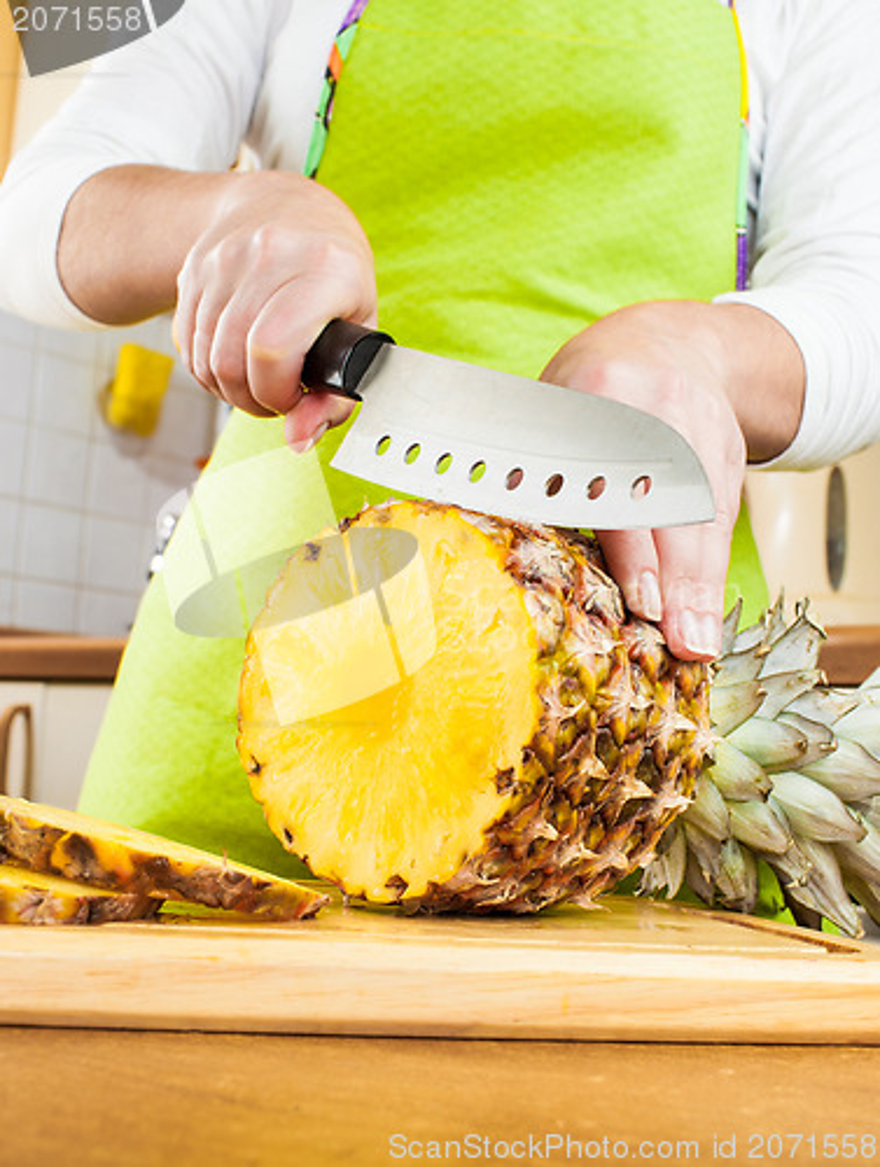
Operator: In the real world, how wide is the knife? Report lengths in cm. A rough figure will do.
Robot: Approx. 4 cm.
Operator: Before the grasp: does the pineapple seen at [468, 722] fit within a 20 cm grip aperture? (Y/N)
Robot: Y.
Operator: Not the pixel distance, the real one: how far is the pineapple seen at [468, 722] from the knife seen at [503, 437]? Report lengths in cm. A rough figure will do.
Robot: Approx. 9 cm.
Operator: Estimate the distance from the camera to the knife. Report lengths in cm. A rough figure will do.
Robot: Approx. 66 cm.
